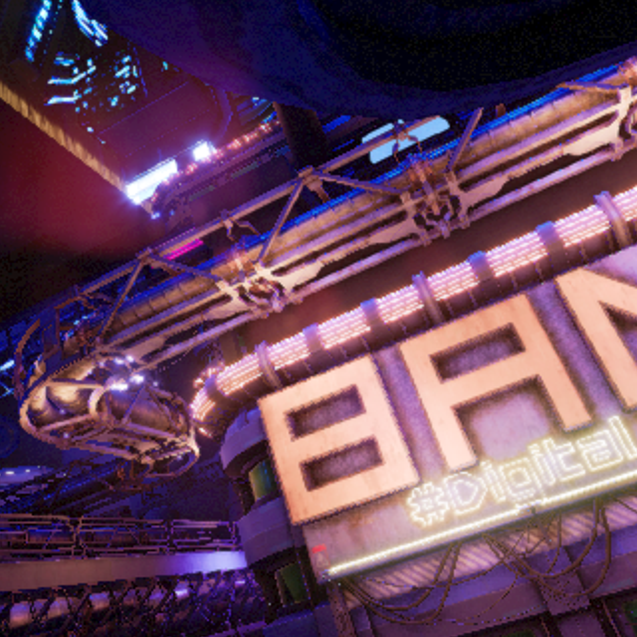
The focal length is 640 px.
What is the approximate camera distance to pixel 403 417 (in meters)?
16.8

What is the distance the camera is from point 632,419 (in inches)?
600

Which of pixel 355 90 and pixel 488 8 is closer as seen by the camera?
pixel 355 90

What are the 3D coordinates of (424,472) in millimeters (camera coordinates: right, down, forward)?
(2490, 3694, 16297)

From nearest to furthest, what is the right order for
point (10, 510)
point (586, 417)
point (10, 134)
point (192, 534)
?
point (586, 417) < point (10, 510) < point (192, 534) < point (10, 134)

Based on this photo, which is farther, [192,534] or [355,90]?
[192,534]

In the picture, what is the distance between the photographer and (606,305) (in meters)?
15.5

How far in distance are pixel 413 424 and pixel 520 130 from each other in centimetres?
756

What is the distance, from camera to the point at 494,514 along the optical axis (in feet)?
51.1

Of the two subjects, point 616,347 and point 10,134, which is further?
point 10,134

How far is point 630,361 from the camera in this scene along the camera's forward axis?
1496 centimetres

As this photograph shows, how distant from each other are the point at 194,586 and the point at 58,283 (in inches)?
2124

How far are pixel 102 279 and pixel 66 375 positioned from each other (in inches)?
142

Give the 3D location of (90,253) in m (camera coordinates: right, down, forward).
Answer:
(-26.54, -7.66, 70.69)

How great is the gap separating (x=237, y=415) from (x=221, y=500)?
2952 centimetres

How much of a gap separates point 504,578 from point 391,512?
2953 millimetres

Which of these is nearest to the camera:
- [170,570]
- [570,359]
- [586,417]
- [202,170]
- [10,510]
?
[586,417]

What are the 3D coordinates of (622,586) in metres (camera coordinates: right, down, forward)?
(6.58, 5.83, 15.40)

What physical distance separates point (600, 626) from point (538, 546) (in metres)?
2.05

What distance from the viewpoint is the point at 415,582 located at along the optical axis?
16.5 metres

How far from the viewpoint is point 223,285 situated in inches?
631

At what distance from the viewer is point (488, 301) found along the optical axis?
714 inches

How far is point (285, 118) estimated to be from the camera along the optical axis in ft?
176
